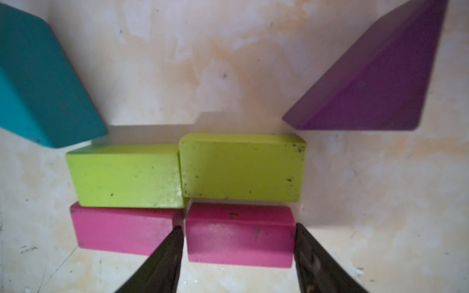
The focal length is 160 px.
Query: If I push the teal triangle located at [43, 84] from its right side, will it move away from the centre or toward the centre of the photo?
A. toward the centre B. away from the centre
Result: B
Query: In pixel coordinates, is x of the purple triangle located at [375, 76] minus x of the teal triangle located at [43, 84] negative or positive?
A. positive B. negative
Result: A
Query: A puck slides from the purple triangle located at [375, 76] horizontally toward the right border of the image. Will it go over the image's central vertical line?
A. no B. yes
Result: A
